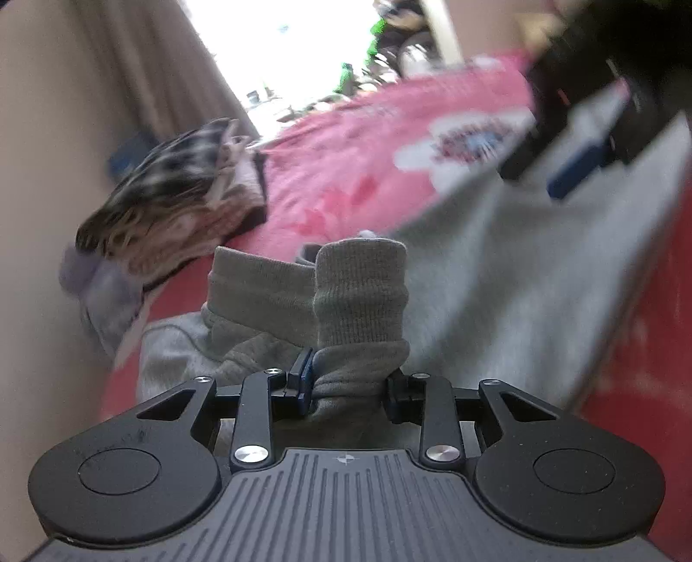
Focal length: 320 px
Prompt: Compute the norm of the vector from point [107, 410] to point [390, 153]. Use m. Round it.
Response: 0.51 m.

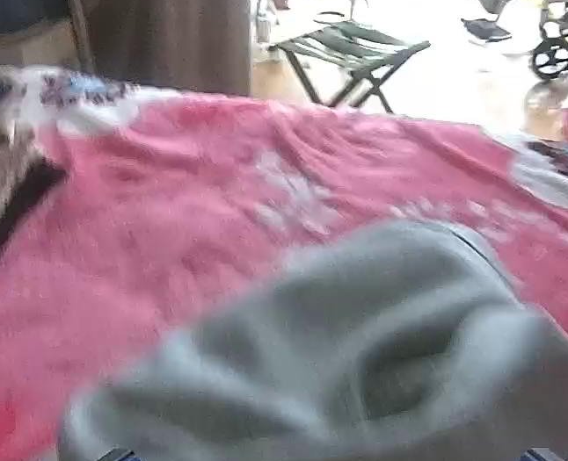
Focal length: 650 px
Prompt: Compute the norm of the vector from point [512, 50] to point [399, 457]. Use m. Round it.
Response: 2.10 m.

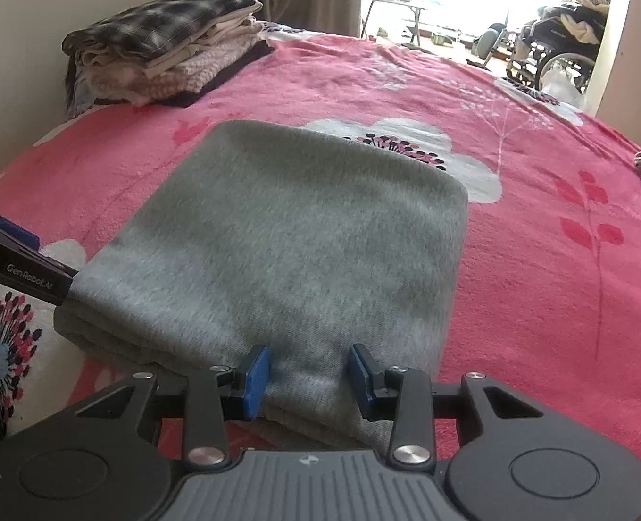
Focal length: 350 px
Prompt: Compute the norm of the vector from point [322, 403] to point [114, 25]. Use m. Round it.
Response: 0.58 m.

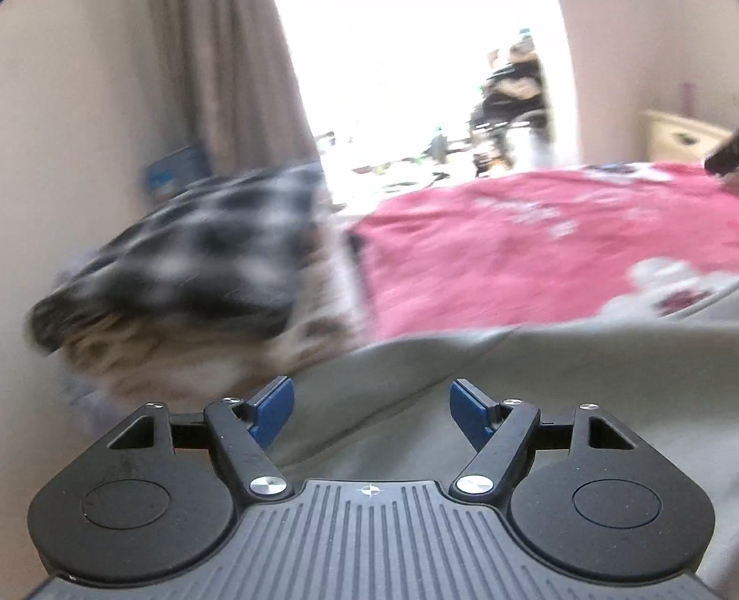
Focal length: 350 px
Prompt: Compute the norm of the vector from point [548, 40] to point [394, 466]. Use m. Round it.
Response: 1.88 m.

